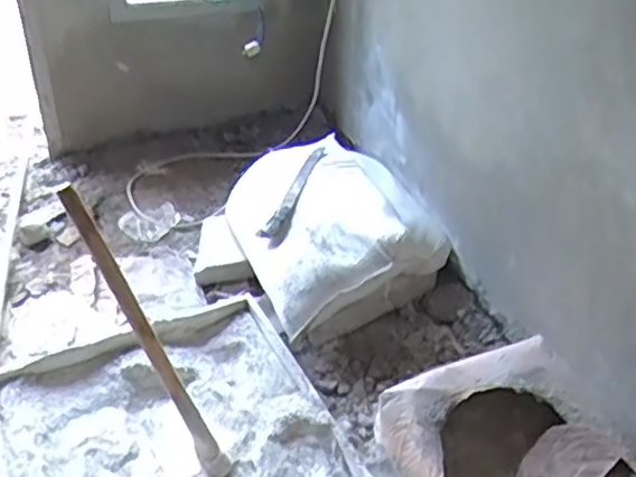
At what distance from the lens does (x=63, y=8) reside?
6.522 feet

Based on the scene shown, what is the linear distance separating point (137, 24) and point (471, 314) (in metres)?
1.277

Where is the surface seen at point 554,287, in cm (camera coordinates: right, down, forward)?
(51.4, 10.6, 153.6)

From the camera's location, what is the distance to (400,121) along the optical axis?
6.634 feet

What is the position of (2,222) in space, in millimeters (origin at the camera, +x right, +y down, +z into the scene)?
(-900, -46, 2055)

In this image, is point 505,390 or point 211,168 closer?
point 505,390

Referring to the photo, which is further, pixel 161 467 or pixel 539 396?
pixel 161 467

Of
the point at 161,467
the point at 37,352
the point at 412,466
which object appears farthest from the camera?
the point at 37,352

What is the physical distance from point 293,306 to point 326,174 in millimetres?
423

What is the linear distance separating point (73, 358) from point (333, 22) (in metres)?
1.254

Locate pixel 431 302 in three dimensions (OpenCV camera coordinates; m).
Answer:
(0.292, 0.165, 1.822)

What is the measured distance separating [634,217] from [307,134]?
142.2 cm

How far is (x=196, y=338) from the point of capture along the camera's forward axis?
166.7cm

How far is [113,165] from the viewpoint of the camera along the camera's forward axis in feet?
7.586

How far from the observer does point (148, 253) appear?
197.1 centimetres

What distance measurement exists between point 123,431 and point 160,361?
31.0cm

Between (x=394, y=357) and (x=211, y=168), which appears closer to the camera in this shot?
(x=394, y=357)

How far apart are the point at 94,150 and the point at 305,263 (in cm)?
96.9

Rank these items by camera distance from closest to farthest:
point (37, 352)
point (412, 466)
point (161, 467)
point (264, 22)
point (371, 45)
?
point (412, 466) → point (161, 467) → point (37, 352) → point (371, 45) → point (264, 22)

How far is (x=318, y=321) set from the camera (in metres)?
1.669

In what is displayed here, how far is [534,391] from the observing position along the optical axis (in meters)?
1.258

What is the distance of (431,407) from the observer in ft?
4.003

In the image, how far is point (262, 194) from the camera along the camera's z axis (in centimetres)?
190.8
